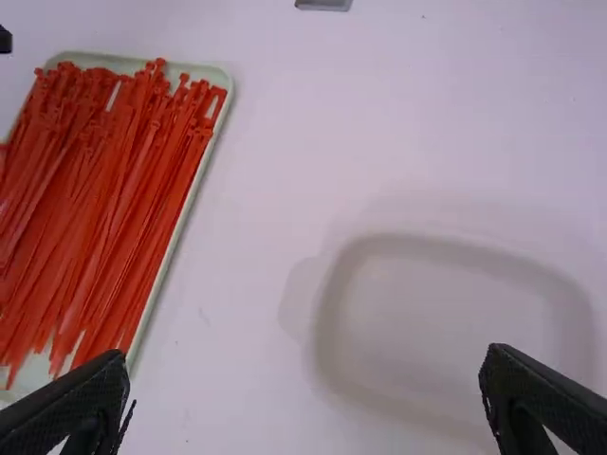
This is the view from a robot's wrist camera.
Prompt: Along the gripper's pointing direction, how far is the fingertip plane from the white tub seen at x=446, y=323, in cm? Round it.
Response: 16

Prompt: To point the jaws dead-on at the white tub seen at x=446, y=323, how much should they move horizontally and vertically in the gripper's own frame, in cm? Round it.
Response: 11 to the right, then 12 down

